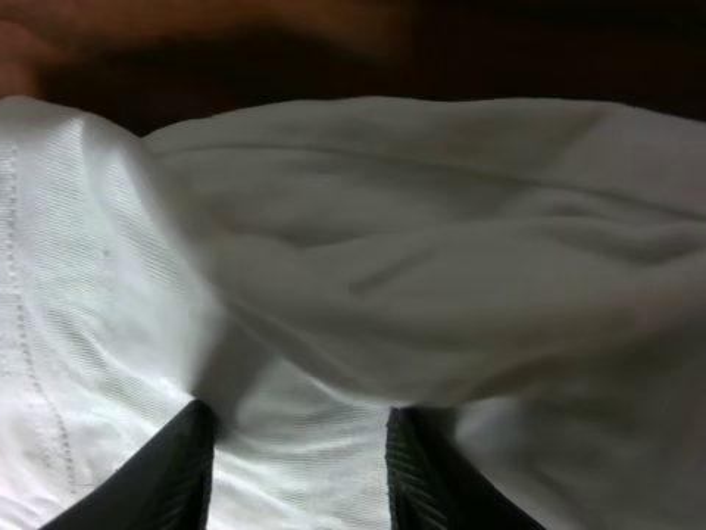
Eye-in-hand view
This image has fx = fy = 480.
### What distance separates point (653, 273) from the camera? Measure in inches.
3.1 in

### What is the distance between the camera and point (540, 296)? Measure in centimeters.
8.1 cm

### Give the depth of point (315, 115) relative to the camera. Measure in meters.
0.084 m

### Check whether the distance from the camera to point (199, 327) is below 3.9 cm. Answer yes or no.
no

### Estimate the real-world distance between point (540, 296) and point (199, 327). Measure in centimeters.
5.9 cm

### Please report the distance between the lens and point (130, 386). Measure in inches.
3.7 in

